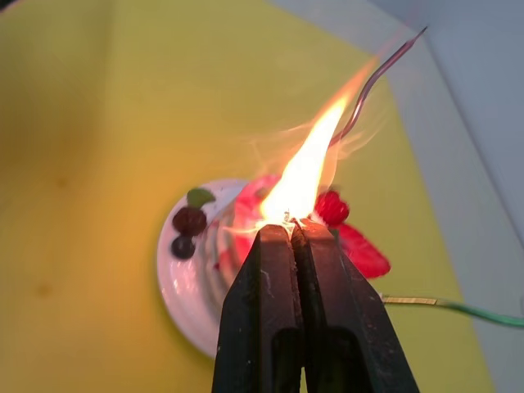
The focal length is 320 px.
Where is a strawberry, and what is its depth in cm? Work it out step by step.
Location: (332, 209)
Opposite edges: (320, 217), (341, 200)
Span in pixels = sqrt((341 - 320)**2 + (217 - 200)**2) = 27 px
Actual span ~ 1.4 cm
Depth = focal length * actual span / span in pixels = 320 * 1.4 / 27 = 16.6 cm
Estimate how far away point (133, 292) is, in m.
0.178
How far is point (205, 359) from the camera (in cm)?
18.1
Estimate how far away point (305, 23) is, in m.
0.442
